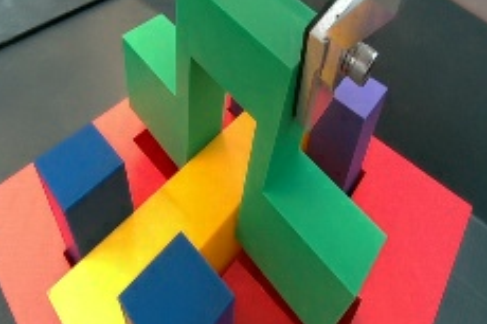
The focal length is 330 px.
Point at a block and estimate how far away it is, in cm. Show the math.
Pixel: (178, 312)
Edges: (123, 312), (231, 312)
Size in the image = 231 − 123 = 108 px
Physical size ≈ 3.8 cm
Depth = focal length × physical size / size in the image = 330 × 3.8 / 108 = 11.6 cm
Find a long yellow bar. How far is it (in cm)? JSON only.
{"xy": [202, 200], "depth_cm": 17.5}
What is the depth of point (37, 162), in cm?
15.0
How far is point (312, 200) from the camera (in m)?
0.146
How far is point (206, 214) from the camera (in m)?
0.170
